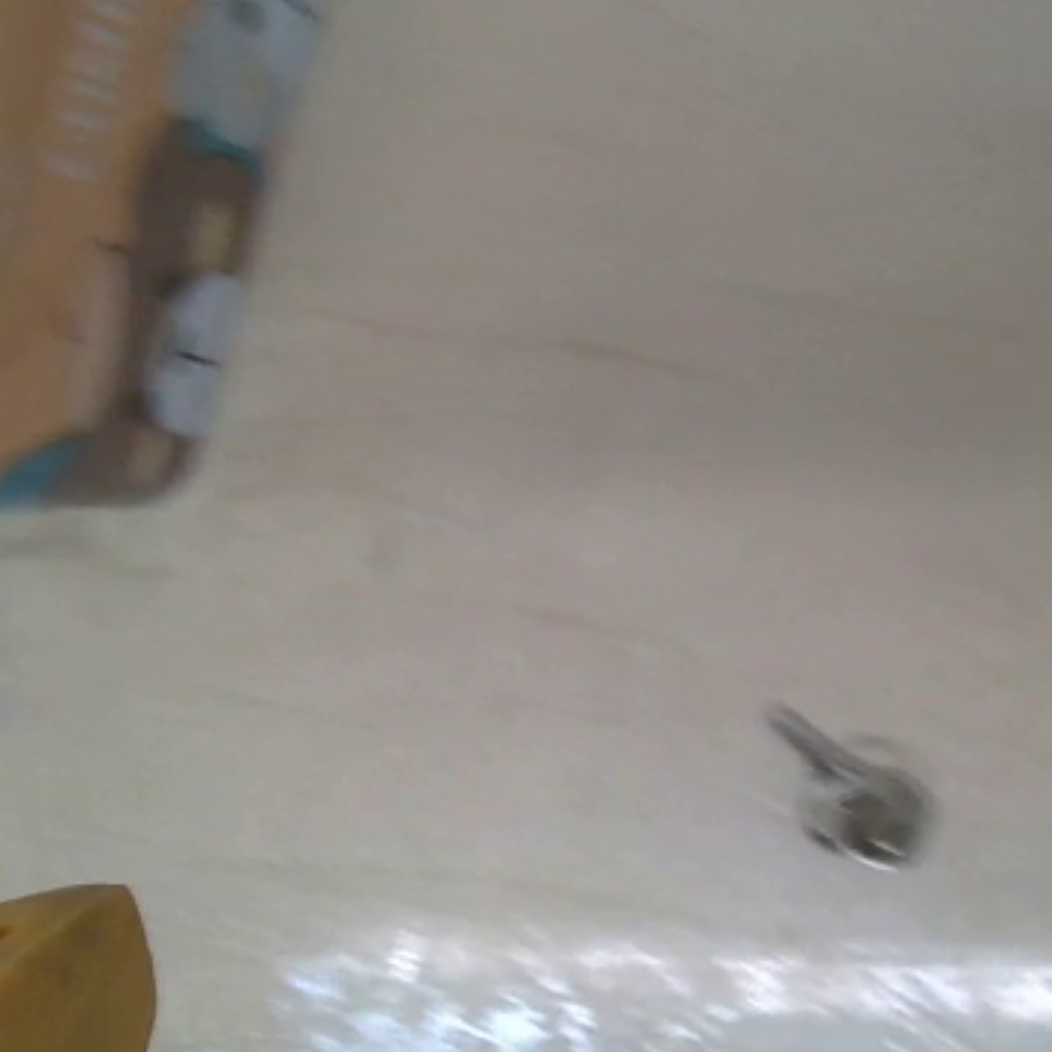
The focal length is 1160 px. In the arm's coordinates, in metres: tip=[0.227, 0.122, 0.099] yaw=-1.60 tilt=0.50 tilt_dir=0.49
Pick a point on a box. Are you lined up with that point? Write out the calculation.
Box: pixel (22, 48)
Where the gripper would land: (818, 719)
Offset right in the picture ≈ -0.093 m
Offset up in the picture ≈ 0.091 m
Picture right, in the arm's axes = (cos(yaw), sin(yaw)) = (cos(-1.60), sin(-1.60)) = (-0.029, -1.000)
Picture up, in the arm's axes = (-sin(yaw), cos(yaw)) = (1.000, -0.029)
Move = offset right * picture right + offset up * picture up = -0.093 * (-0.029, -1.000) + 0.091 * (1.000, -0.029) = (0.094, 0.090) m
New position = tip + move = (0.227, 0.122) + (0.094, 0.090) = (0.321, 0.212) m
Length of the move = sqrt(0.094^2 + 0.090^2) = 0.130 m
Lined up (within 0.02 m)? 0.130 >= 0.02, so no
